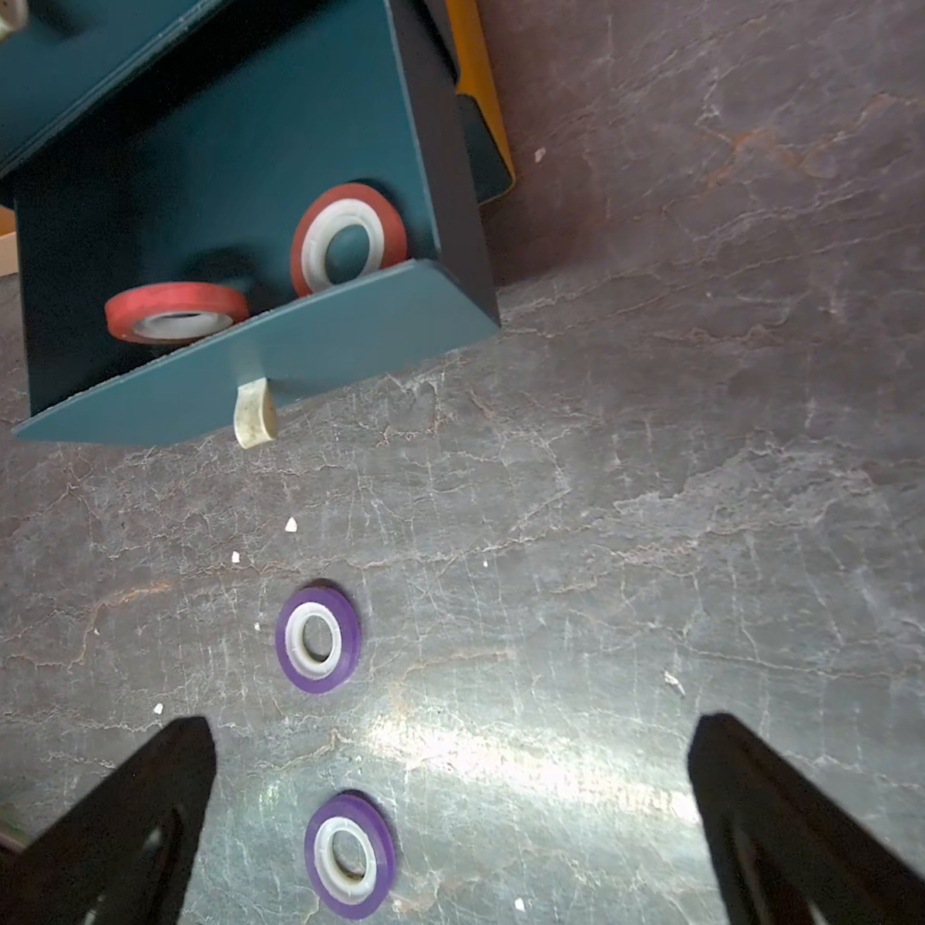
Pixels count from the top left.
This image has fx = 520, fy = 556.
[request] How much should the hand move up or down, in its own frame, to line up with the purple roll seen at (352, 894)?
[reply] down by 23.0 centimetres
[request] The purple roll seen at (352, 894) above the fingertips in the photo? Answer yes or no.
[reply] no
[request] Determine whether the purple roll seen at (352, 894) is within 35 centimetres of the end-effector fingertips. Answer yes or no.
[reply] yes
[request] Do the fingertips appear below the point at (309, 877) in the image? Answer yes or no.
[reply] no
